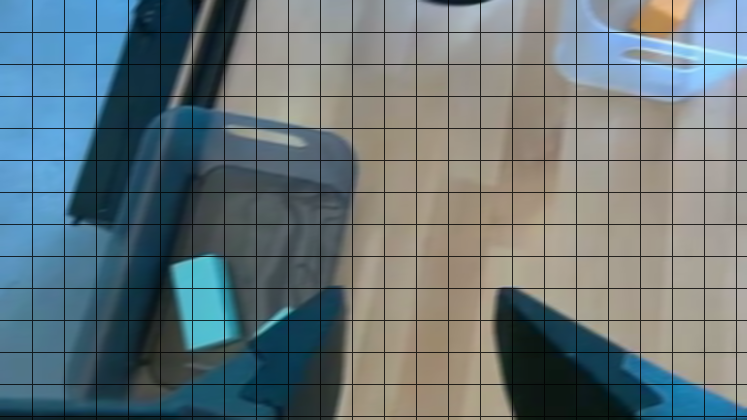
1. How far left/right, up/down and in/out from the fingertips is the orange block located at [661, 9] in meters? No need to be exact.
right by 0.23 meters, up by 0.09 meters, forward by 0.35 meters
